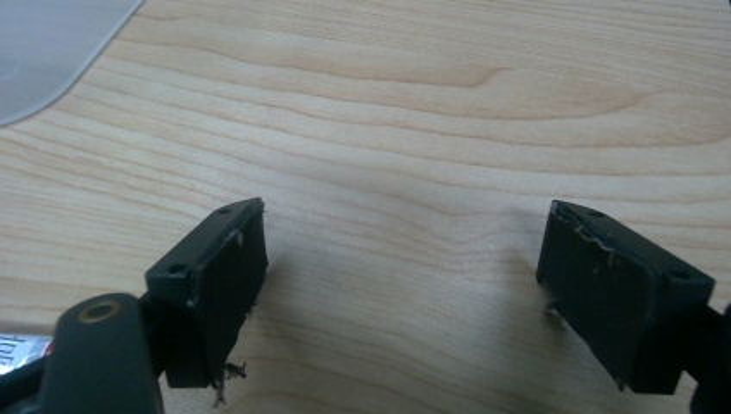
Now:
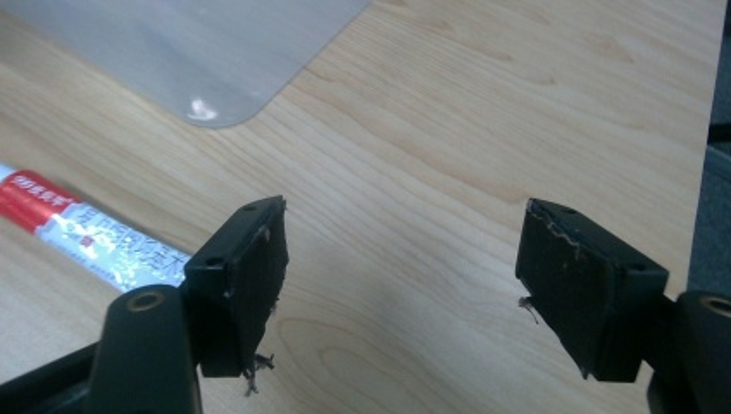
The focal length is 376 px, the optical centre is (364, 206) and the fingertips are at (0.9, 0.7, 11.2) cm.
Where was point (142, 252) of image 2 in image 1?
out of view
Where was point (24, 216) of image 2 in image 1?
out of view
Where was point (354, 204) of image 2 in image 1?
[240, 161]
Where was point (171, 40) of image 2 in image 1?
out of view
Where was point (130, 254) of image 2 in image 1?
out of view
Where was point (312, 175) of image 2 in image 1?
[168, 141]
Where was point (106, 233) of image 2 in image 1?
out of view
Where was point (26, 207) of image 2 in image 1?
out of view
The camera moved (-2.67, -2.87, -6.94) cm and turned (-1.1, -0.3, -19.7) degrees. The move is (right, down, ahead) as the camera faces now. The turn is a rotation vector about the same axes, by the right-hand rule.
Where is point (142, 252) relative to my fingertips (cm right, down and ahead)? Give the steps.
Match in image 1: out of view, so can't triangulate
Depth ≈ 14.8 cm
Right of the camera = (x - centre x) · depth / focal length = (142 - 364) · 14.8 / 376 = -8.7 cm
Down from the camera = (y - centre y) · depth / focal length = (252 - 206) · 14.8 / 376 = 1.8 cm
Offset = (right, down, depth) - fingertips = (-8.7, 1.8, 14.8) - (0.9, 0.7, 11.2) = (-9.6, 1.1, 3.6) cm
Between the fingers? no
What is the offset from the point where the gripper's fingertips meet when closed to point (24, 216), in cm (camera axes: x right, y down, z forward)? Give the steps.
Match in image 1: out of view, so can't triangulate
Depth ≈ 14.7 cm
Right of the camera = (x - centre x) · depth / focal length = (24 - 364) · 14.7 / 376 = -13.3 cm
Down from the camera = (y - centre y) · depth / focal length = (216 - 206) · 14.7 / 376 = 0.4 cm
Offset = (right, down, depth) - fingertips = (-13.3, 0.4, 14.7) - (0.9, 0.7, 11.2) = (-14.2, -0.3, 3.5) cm
Between the fingers? no
